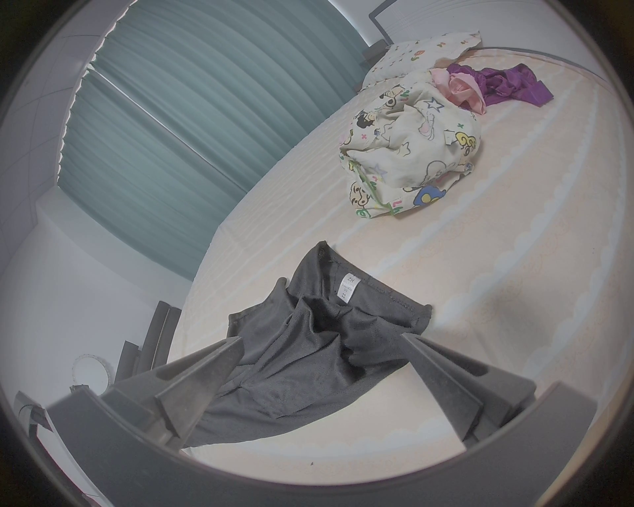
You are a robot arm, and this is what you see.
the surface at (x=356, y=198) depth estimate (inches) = 9.0
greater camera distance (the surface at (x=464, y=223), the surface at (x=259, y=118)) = surface at (x=259, y=118)
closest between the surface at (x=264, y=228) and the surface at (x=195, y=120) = surface at (x=264, y=228)
